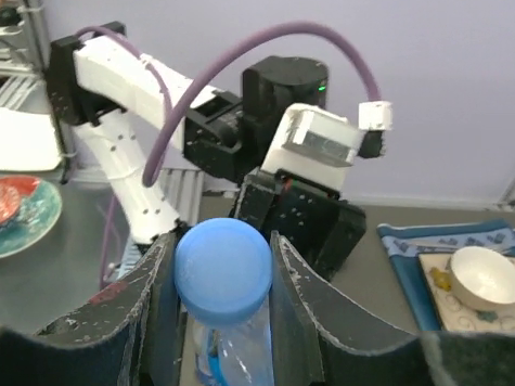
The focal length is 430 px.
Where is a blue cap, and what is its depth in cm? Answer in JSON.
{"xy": [222, 272], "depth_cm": 12.6}
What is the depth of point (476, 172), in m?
0.954
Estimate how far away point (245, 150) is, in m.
0.390
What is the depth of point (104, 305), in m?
0.087
